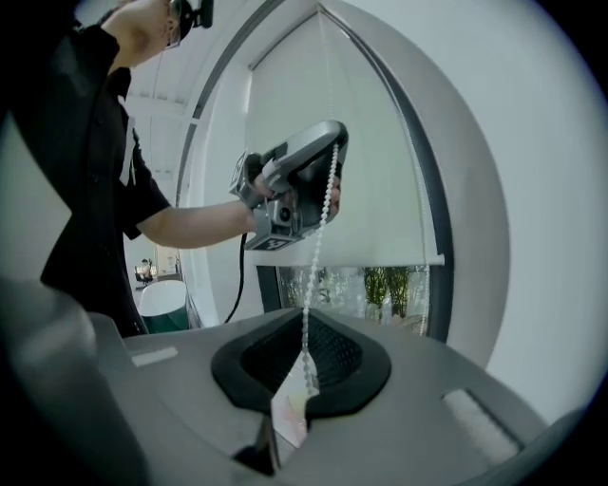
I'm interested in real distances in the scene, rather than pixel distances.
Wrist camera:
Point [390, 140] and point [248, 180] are 0.339 m apart.
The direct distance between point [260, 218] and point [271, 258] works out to 0.471 m.
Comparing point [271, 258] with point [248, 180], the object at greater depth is point [271, 258].
